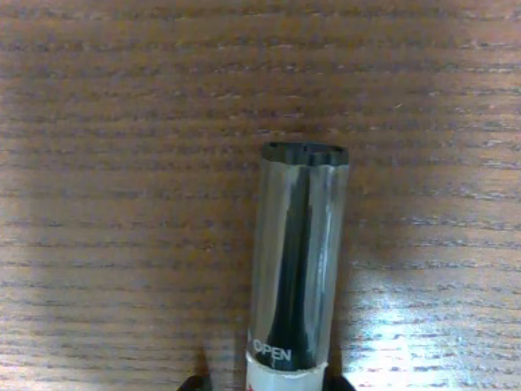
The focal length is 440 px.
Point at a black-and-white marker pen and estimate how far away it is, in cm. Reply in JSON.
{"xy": [306, 167], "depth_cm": 7.0}
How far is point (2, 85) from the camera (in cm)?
7.6
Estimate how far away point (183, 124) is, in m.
0.078
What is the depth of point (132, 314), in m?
0.090
